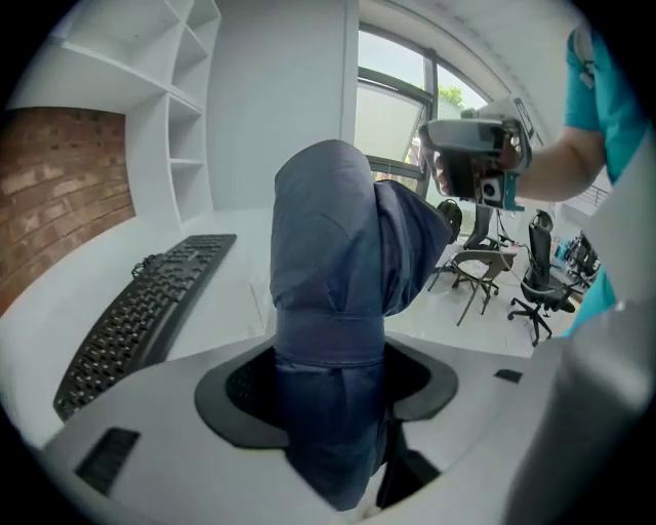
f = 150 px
distance camera the surface at <390, 266>
Give it in centimetres.
=> 8.8cm
Between the surface at <252, 279> and the surface at <194, 289>, how far is it (centimetres)?
=> 9.4cm
What's the distance to the umbrella at pixel <326, 256> from the camera position (centimetres)?
=> 7.8cm
Estimate depth: the surface at <236, 195>. Give it in centimetres.
=> 91.6cm
Which is farther away in this picture, the surface at <199, 348> or the surface at <252, 279>?
=> the surface at <252, 279>
If you measured straight from the umbrella at pixel <326, 256> to the surface at <432, 140> with a ruler, what would you get (centimetres)?
=> 16.0cm
